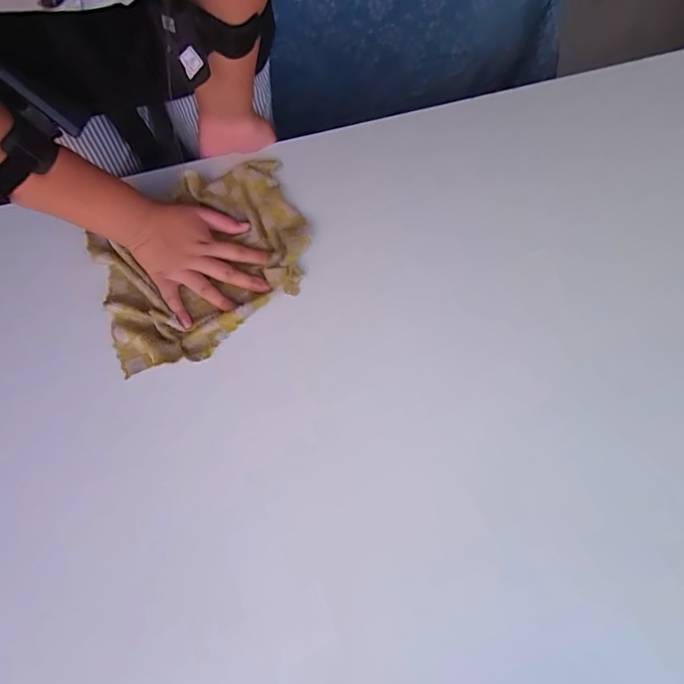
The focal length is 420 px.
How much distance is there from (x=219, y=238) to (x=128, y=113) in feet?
0.541

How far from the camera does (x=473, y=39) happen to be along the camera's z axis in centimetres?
95.0

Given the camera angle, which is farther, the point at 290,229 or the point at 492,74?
the point at 492,74

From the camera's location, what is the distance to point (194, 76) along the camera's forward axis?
1.255 ft

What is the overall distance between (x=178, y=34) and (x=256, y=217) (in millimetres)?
193

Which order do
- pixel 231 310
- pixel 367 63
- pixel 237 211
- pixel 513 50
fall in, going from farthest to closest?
pixel 513 50 → pixel 367 63 → pixel 237 211 → pixel 231 310

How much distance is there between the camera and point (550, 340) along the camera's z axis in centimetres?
116.3

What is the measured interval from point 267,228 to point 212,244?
0.224ft

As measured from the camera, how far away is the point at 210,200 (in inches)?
19.79

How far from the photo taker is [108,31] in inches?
16.33

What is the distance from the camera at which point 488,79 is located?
1.047m

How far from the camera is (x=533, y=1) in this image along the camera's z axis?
36.50 inches

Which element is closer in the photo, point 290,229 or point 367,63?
point 290,229

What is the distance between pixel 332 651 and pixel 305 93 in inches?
42.68

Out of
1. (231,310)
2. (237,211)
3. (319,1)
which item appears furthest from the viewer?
(319,1)

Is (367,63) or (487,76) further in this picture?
(487,76)

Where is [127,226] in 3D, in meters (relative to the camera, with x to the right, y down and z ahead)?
(-0.227, -0.123, 0.447)

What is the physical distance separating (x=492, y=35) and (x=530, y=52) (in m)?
0.105

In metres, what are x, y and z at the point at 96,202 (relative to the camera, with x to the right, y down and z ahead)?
(-0.243, -0.138, 0.418)

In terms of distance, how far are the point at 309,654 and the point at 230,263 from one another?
71.7 centimetres

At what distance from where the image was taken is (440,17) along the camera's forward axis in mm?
872

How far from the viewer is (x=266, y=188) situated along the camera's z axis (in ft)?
1.695

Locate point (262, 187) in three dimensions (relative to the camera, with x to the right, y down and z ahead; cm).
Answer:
(-9.7, -18.9, 51.6)
